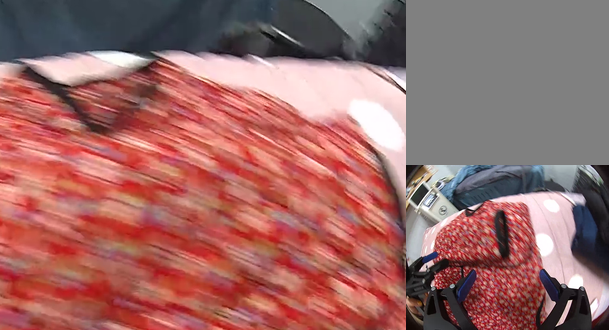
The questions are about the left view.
which one closer to camera, the point at (306,113) or the point at (312,264)?
[A] the point at (306,113)
[B] the point at (312,264)
B
Which is the more distant of the point at (280,324) and the point at (116,58)?
[A] the point at (116,58)
[B] the point at (280,324)
A
Length of the straight line joining the point at (306,113) and the point at (312,264)?
[A] 6.9 inches
[B] 9.7 inches
[C] 13.5 inches
A
Which is nearer to us in this shot, the point at (151,1) or the point at (179,275)?
[A] the point at (179,275)
[B] the point at (151,1)
A
I need to know: is the point at (249,234) over 30 inches from the camera?
[A] No
[B] Yes
A
What's the as-the-crow-flies distance from the point at (179,275) to the point at (280,324)?
[A] 2.0 inches
[B] 3.0 inches
B
